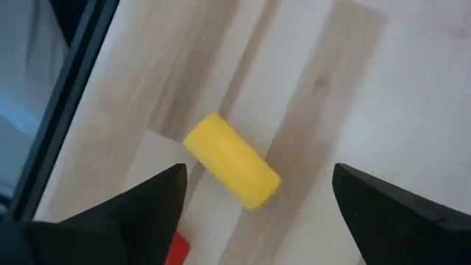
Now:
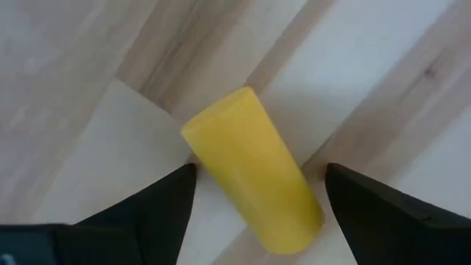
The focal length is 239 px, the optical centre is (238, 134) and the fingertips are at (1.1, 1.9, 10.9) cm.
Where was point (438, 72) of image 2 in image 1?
[327, 80]
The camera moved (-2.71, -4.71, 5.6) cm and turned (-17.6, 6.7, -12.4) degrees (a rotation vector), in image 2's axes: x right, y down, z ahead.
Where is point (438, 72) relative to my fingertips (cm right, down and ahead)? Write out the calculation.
In image 1: (327, 80)
Lens distortion: small
Without the rotation = (327, 80) rotated by (17.6, -6.7, 12.4) degrees = (323, 19)
Parallax in x = 323 - 438 = -115 px
Pixels from centre = 323 - 238 = 85 px
Depth = (focal length * move right - pixels from centre * move ahead) / parallax = (239 * (-2.71) - 85 * 5.6) / (-115) = (-647.69 - 476) / (-115) = -1123.69 / (-115) = 9.8 cm
Right of the camera ~ 8.4 cm
Down from the camera ~ -2.5 cm
Offset = (right, down, depth) - fingertips = (8.4, -2.5, 9.8) - (1.1, 1.9, 10.9) = (7.3, -4.4, -1.1) cm
Would closing now pinch that exact spot? no
